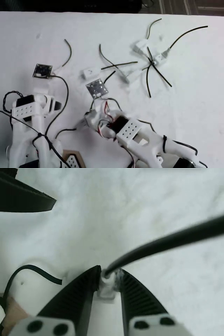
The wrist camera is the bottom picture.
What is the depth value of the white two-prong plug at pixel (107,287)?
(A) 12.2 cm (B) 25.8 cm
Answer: A
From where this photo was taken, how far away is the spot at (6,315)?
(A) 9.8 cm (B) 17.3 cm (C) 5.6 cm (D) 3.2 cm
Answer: B
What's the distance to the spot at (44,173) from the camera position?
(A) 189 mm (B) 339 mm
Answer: A
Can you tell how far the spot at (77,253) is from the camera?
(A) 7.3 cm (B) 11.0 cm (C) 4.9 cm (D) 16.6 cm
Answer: D
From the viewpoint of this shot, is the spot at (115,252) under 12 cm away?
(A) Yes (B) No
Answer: B
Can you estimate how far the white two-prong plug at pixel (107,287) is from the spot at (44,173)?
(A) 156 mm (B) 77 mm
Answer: A
